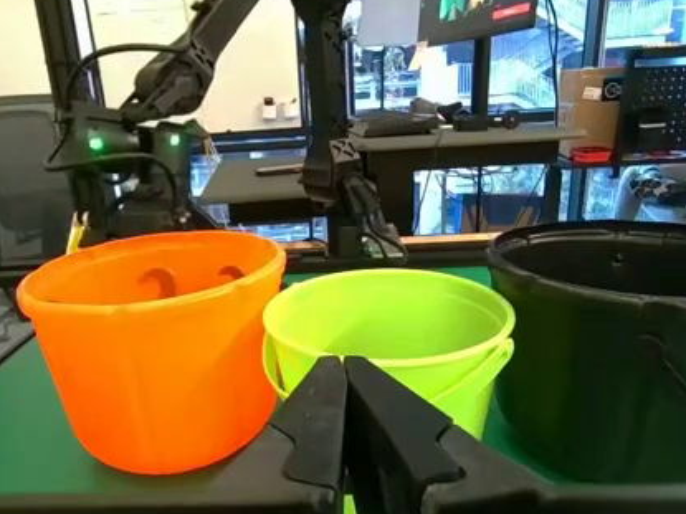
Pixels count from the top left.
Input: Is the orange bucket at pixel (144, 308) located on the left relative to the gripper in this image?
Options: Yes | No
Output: Yes
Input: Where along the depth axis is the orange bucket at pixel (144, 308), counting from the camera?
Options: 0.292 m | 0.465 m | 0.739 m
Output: 0.292 m
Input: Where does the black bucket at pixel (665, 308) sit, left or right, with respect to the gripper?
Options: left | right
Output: right
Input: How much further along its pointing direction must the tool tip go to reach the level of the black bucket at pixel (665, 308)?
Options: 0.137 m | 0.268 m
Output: 0.137 m
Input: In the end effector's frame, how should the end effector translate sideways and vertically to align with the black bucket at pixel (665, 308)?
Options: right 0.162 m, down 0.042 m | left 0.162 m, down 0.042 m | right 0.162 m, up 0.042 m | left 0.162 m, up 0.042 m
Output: right 0.162 m, down 0.042 m
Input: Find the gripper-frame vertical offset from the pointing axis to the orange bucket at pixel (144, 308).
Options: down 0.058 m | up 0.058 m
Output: down 0.058 m
